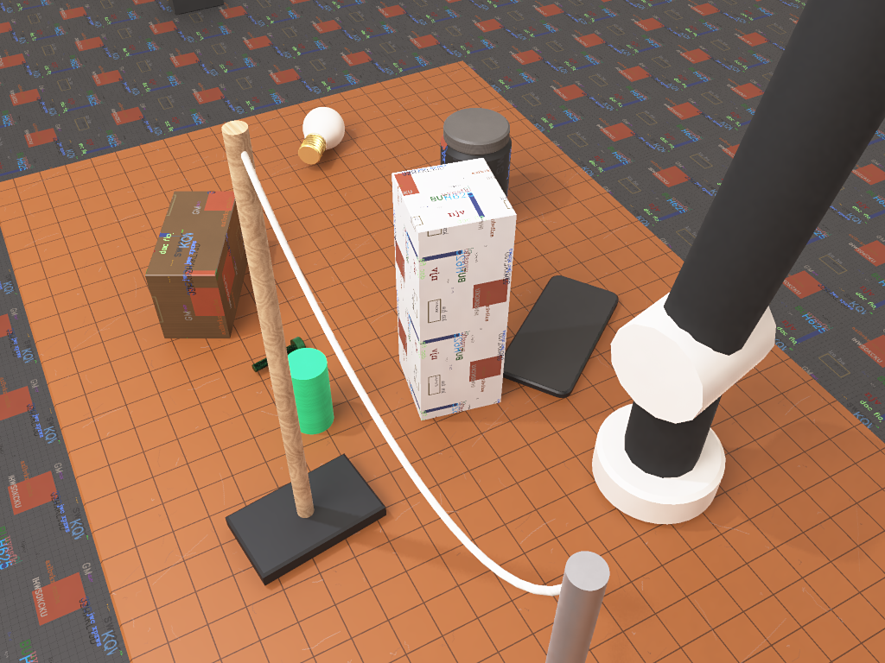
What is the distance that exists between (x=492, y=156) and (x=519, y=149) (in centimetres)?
18.5

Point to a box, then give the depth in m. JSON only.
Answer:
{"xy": [452, 284], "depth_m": 0.648}

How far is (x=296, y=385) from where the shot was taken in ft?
2.285

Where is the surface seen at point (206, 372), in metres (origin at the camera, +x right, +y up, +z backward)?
(-0.209, -0.037, -0.787)

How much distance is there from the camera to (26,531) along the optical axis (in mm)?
1550

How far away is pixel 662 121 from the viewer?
249.2 centimetres

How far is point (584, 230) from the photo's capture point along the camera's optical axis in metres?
0.931

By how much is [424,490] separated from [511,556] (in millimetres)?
267

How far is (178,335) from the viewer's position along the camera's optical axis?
2.665 feet

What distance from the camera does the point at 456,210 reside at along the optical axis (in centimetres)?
62.1

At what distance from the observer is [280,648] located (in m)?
0.609

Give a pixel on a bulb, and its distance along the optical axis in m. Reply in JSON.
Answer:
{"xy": [321, 134], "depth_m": 0.992}

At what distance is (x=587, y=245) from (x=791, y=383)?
0.809 feet

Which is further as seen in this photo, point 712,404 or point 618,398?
point 618,398

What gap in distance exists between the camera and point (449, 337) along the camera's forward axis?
27.04 inches

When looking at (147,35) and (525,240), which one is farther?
(147,35)

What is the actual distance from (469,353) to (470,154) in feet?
0.788

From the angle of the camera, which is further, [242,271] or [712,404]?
[242,271]

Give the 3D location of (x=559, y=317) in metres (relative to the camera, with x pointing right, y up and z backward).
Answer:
(0.110, 0.013, -0.828)
